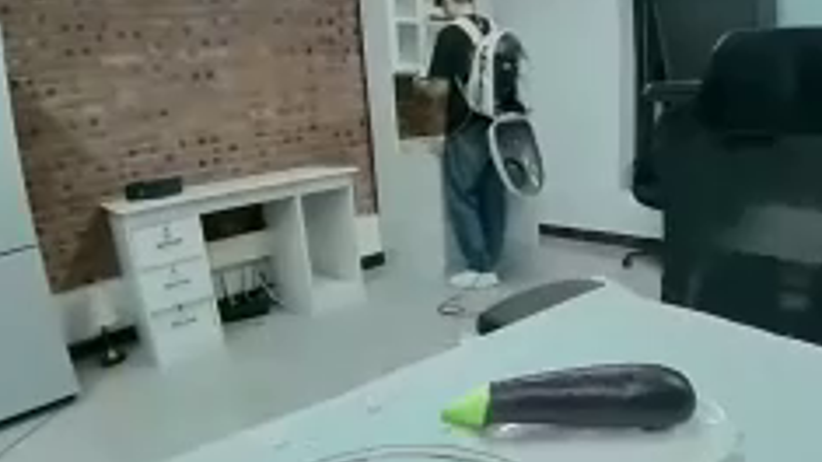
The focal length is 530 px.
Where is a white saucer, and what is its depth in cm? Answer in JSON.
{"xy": [575, 460], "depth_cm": 30.5}
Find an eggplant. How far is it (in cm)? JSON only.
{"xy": [613, 397], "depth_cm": 31.9}
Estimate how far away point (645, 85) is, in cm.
338.7
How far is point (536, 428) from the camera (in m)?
0.339
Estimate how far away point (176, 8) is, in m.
2.472
